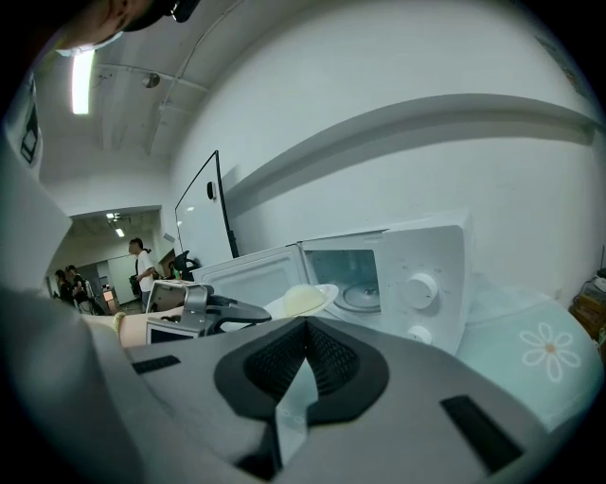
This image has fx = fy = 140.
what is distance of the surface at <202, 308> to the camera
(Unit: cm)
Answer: roughly 15.0 centimeters
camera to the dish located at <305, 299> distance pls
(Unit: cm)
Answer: roughly 25.8 centimeters
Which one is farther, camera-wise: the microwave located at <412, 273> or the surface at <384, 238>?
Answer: the surface at <384, 238>
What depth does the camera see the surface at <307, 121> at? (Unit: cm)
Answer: roughly 59.2 centimeters
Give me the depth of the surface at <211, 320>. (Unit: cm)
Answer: roughly 14.8 centimeters
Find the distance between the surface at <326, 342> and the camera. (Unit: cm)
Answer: roughly 7.6 centimeters
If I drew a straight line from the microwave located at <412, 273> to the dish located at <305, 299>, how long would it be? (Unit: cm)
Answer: roughly 18.4 centimeters
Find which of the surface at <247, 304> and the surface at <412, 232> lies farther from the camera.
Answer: the surface at <247, 304>
